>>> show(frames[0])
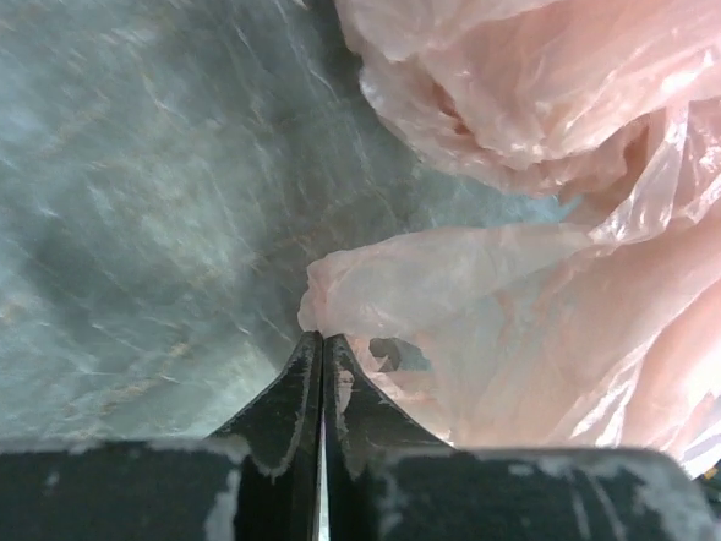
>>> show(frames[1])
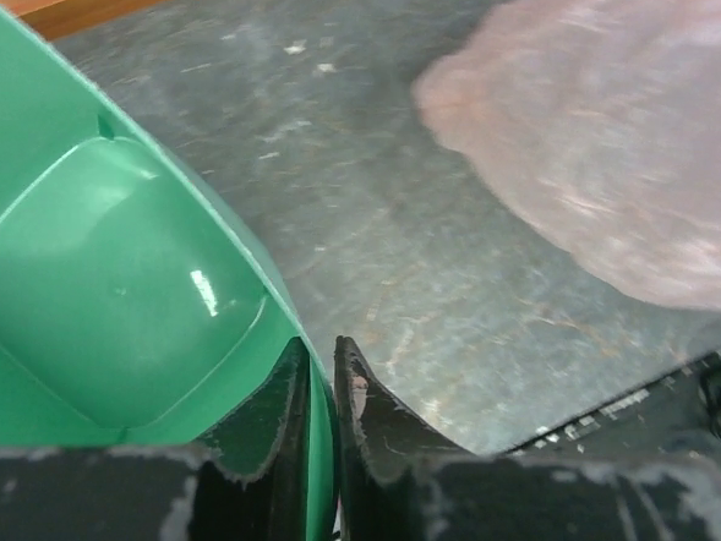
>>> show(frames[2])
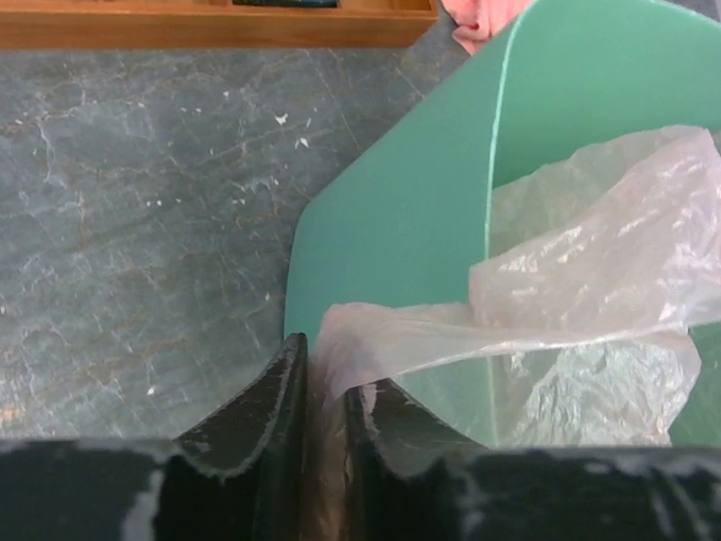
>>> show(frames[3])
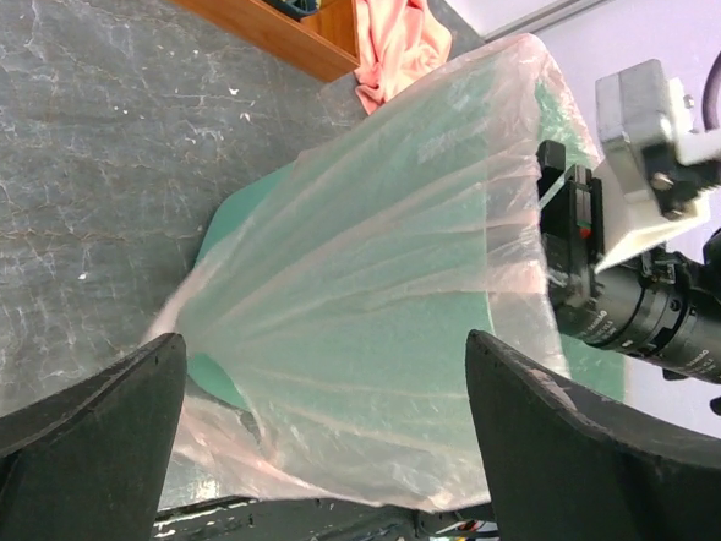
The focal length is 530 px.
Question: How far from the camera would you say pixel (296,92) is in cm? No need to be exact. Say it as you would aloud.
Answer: Fifty-five centimetres.

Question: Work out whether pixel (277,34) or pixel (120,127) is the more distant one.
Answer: Pixel (277,34).

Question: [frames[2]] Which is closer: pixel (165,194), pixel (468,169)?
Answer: Pixel (468,169).

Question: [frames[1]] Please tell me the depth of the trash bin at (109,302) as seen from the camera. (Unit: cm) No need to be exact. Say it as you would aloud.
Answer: Twenty-seven centimetres.

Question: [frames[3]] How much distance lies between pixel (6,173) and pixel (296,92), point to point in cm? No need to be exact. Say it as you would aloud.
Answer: Thirty-one centimetres.

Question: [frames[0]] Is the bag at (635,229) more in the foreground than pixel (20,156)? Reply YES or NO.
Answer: NO.

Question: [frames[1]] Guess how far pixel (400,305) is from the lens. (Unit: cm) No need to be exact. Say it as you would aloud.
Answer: Forty centimetres.

